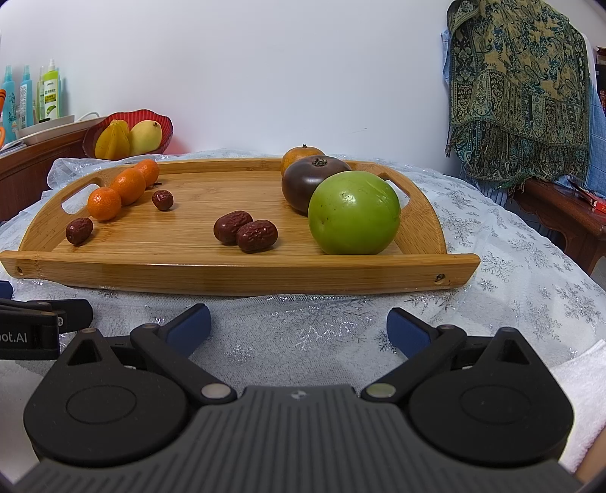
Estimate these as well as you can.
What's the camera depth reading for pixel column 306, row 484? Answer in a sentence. Seen from the camera, pixel column 306, row 484 lies at a depth of 31 millimetres.
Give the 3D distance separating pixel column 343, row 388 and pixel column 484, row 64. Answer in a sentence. The estimated distance from pixel column 484, row 64 to pixel column 343, row 388 is 762 millimetres.
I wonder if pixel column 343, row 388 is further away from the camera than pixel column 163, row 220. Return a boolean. false
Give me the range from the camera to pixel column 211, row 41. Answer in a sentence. The photo places pixel column 211, row 41 at a depth of 548 millimetres.
